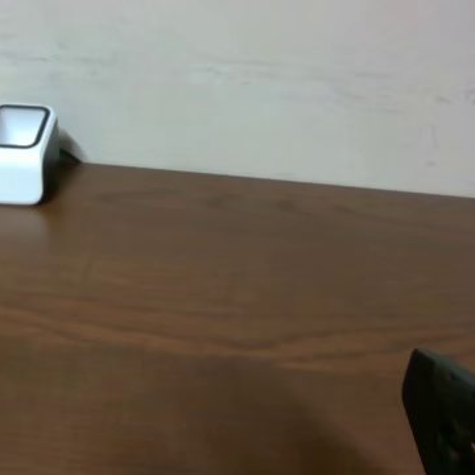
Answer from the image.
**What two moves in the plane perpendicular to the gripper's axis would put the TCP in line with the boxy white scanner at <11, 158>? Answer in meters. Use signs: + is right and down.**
-0.194, 0.049

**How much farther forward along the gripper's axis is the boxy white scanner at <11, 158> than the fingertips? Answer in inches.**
15.6

